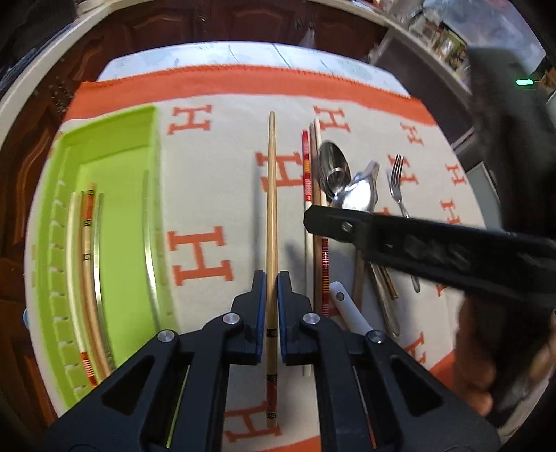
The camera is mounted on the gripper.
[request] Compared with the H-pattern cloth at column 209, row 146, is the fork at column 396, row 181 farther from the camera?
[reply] yes
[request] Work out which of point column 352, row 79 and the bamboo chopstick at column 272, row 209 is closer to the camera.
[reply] I'd say the bamboo chopstick at column 272, row 209.
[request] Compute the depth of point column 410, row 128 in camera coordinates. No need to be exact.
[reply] Its depth is about 300 millimeters.
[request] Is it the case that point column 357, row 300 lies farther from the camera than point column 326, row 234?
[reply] yes
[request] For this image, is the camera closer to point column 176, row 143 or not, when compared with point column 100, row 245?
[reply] no
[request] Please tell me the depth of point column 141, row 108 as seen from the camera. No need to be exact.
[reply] Looks like 145 millimeters.
